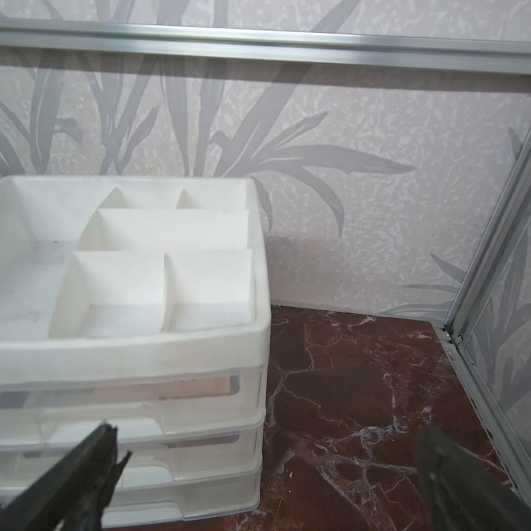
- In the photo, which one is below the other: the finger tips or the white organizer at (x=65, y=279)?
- the finger tips
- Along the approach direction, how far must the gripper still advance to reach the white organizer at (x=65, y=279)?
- about 4in
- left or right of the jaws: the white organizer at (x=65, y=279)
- left
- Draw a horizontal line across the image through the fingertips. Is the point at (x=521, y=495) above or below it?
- below
